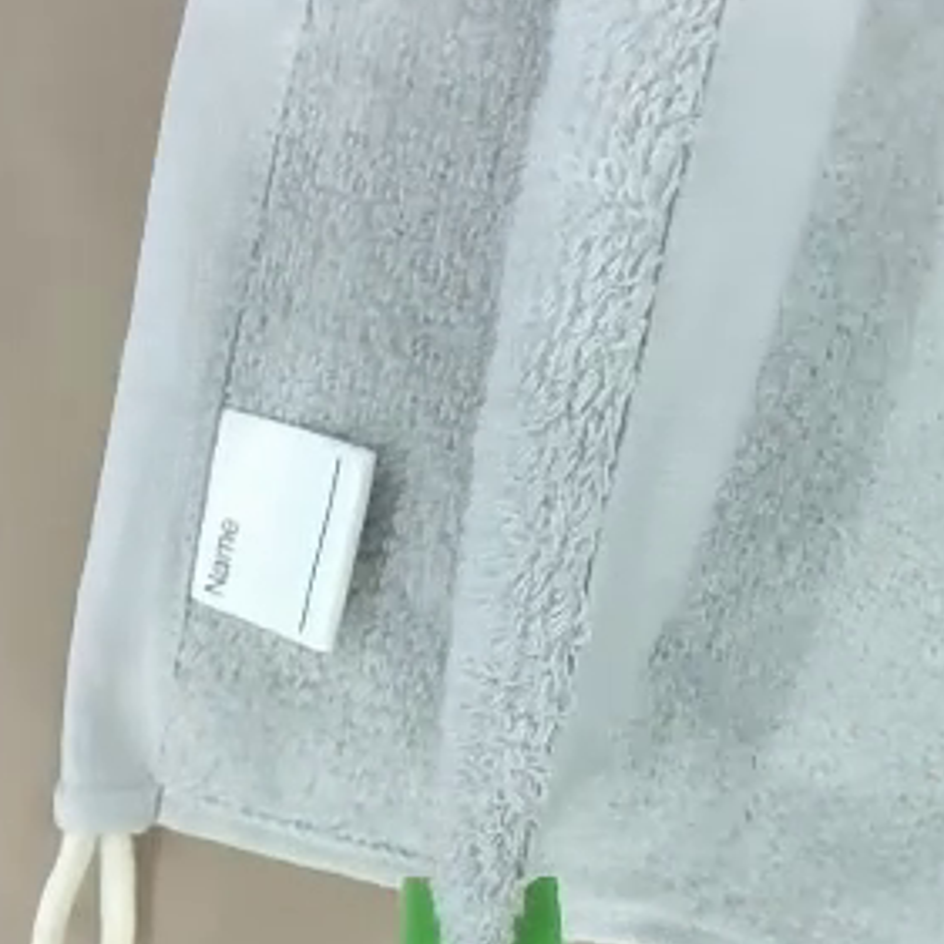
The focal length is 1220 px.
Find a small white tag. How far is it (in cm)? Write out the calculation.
Pixel: (297, 529)
Opposite edges: (255, 626), (302, 427)
Apparent size = √((302 − 255)² + (626 − 427)²) = 204 px
Actual size ≈ 3.2 cm
Distance = focal length × actual size ÷ apparent size = 1220 × 3.2 ÷ 204 = 19.1 cm
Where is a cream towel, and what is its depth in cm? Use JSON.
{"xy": [824, 475], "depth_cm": 17.7}
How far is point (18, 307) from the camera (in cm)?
17.4
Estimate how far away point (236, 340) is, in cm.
17.4
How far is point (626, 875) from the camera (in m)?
0.201
